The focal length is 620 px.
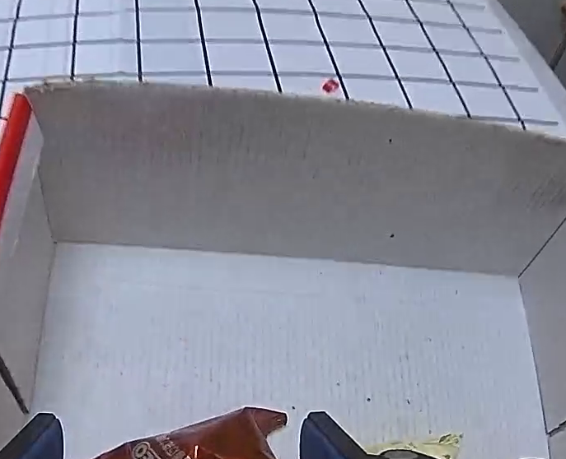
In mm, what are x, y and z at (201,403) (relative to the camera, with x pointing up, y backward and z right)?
(-82, -282, -38)

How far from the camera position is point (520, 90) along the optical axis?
1.576 feet

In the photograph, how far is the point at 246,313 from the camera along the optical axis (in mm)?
315

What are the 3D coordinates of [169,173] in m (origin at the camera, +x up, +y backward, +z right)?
(0.026, -0.283, -0.052)

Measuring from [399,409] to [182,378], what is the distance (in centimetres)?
11.0

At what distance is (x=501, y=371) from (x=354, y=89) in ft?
0.731

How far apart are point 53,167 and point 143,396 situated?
11.7cm

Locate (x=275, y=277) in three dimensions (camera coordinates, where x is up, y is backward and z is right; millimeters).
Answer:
(-26, -330, -4)

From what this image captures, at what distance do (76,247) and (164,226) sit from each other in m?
0.051

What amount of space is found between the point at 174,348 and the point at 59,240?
8.7 centimetres

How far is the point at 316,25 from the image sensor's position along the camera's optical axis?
0.479m

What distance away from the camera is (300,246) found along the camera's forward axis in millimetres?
332

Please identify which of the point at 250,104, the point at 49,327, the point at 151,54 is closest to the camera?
the point at 250,104

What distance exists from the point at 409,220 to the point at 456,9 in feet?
1.032

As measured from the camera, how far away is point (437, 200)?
30.7cm

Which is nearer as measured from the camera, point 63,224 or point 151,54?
point 63,224

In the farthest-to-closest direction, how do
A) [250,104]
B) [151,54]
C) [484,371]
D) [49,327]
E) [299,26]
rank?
[299,26], [151,54], [484,371], [49,327], [250,104]

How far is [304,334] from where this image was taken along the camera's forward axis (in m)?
0.314

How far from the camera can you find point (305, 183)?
0.293 m

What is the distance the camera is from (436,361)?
0.319 m

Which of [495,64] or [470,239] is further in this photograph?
[495,64]

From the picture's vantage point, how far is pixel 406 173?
291 millimetres
